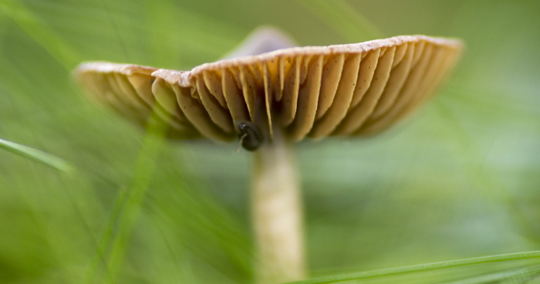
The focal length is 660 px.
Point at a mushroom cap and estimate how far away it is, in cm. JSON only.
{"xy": [282, 88], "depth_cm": 6.8}
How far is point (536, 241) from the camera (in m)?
0.084
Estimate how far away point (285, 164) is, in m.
0.085
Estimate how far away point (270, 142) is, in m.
0.083
